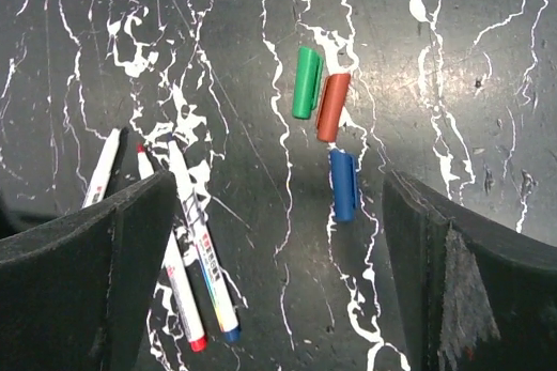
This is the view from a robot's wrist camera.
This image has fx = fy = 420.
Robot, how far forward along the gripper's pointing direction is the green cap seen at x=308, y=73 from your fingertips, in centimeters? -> About 10.2 centimeters
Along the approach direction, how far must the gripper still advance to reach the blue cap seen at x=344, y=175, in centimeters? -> About 5.4 centimeters
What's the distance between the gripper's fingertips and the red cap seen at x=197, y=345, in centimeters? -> About 16.9 centimeters
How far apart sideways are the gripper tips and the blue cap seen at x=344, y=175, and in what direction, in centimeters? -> Right 3.5 centimeters
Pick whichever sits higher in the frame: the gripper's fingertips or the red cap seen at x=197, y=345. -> The gripper's fingertips
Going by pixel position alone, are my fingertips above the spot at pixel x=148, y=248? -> Yes
